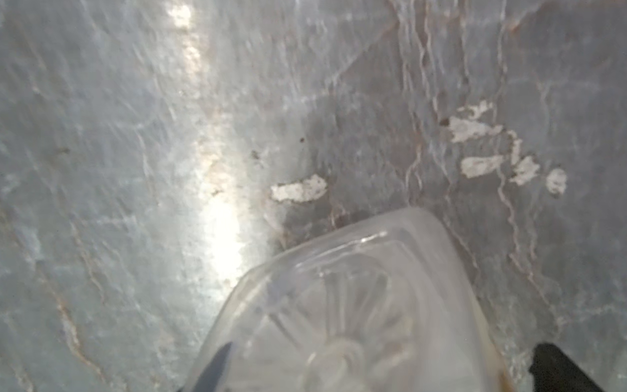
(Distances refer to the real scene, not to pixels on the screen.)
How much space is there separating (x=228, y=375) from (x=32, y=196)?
0.071 m

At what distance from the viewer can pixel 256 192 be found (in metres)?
0.097

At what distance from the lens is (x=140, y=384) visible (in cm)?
14.2

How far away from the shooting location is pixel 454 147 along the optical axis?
8.0 centimetres

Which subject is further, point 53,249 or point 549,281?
point 53,249

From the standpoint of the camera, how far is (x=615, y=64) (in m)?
0.064

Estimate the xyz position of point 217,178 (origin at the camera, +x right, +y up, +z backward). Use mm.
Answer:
(-24, 5, -97)

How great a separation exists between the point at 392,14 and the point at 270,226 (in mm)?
62

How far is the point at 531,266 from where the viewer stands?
91 millimetres

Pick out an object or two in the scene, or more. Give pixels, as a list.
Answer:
- clear bottle (337, 347)

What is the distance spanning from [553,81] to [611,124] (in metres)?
0.019

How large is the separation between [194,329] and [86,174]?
2.18 inches

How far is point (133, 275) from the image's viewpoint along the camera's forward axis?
0.118m

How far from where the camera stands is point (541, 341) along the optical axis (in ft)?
0.337

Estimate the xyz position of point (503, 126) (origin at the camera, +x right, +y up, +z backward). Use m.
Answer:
(0.047, 0.016, -0.075)

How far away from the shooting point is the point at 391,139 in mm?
83

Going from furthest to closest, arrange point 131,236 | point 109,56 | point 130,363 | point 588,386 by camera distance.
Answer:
point 130,363 → point 131,236 → point 109,56 → point 588,386

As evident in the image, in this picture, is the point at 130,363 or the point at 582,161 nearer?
the point at 582,161
